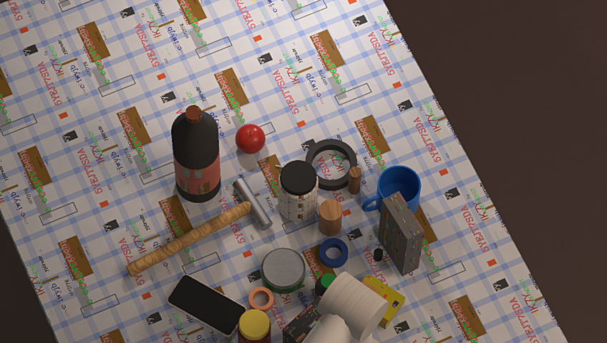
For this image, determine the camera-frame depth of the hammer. About 4.24 m from the camera.
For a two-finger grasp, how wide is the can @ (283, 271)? That'd be about 0.08 m.
